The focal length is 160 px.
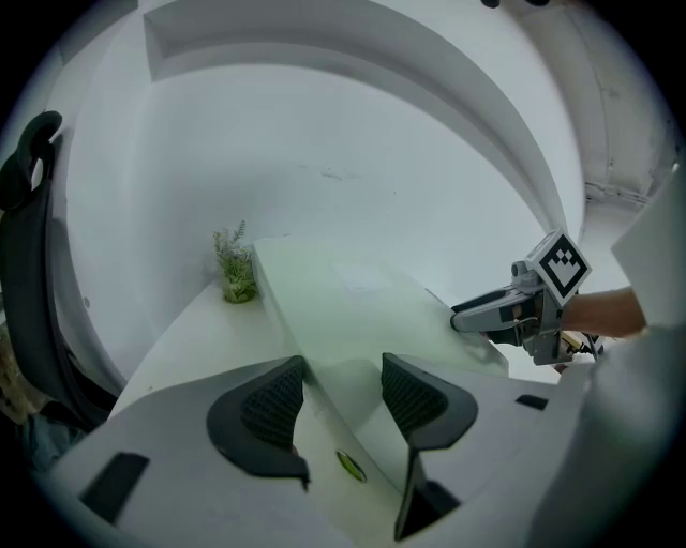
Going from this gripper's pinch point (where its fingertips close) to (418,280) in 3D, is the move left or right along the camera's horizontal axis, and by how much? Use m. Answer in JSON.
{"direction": "right", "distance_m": 0.248}

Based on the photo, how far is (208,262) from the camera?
33.0 centimetres

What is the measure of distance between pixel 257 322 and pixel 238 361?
77 mm

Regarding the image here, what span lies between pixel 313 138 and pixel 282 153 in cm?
7.9

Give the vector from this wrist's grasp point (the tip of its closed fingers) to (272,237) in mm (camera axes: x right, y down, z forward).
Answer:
(-176, -140, 247)

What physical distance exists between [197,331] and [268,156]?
372 millimetres

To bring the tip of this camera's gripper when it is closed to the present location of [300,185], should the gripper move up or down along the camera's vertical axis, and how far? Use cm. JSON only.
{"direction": "up", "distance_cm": 25.4}

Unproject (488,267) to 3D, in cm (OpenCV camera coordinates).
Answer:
(71.4, -3.3, 64.5)

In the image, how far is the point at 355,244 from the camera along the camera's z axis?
419 millimetres

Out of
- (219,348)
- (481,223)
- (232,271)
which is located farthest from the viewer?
(481,223)

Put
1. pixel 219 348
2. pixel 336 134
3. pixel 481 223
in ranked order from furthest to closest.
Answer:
pixel 481 223
pixel 336 134
pixel 219 348

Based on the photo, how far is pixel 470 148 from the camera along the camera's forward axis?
399 mm

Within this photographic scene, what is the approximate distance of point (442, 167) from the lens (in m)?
0.403

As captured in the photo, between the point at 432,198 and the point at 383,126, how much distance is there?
25.0cm

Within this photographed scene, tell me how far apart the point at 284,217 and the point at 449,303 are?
0.714 m

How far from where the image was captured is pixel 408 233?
0.452 m

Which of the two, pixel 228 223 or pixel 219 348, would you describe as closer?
pixel 219 348

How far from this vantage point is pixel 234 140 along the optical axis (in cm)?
25.5

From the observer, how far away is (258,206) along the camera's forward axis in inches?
12.77

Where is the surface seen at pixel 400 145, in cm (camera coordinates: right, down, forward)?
(15.0, -34.6, 35.2)

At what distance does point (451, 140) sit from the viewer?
0.376 meters

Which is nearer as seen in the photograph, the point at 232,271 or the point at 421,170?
the point at 232,271

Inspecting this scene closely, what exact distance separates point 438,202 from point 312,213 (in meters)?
0.391

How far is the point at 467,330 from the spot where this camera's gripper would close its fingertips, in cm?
15.0

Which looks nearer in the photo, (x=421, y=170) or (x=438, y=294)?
(x=421, y=170)

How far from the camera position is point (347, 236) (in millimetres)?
406

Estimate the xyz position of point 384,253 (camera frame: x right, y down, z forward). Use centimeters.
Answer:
(11.5, -5.9, 45.1)
